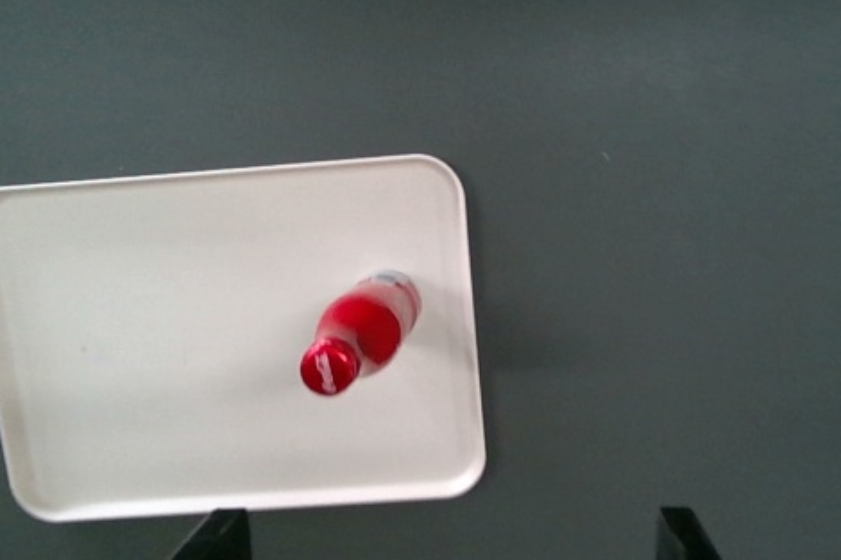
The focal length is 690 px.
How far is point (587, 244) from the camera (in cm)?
52.6
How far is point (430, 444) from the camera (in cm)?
54.7
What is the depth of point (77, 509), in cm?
55.2
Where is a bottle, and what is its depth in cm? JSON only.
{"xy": [364, 328], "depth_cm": 38.7}
